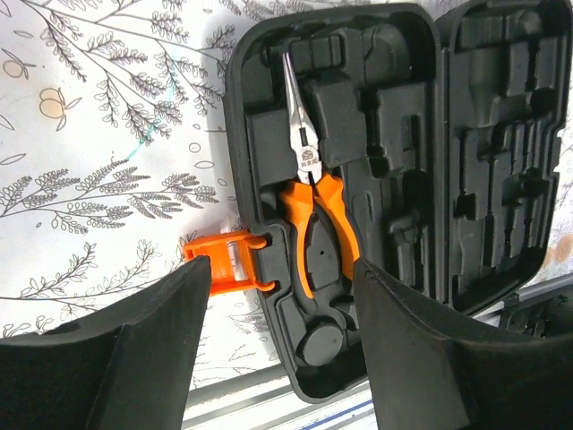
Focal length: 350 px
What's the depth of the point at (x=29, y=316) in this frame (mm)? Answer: 180 mm
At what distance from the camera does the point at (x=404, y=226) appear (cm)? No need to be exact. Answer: 26 cm
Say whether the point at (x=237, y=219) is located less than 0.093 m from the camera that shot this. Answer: no
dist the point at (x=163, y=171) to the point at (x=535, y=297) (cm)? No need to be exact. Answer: 46 cm
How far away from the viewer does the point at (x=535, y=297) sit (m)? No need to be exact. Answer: 0.42 m
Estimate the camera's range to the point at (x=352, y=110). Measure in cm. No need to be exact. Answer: 21 cm
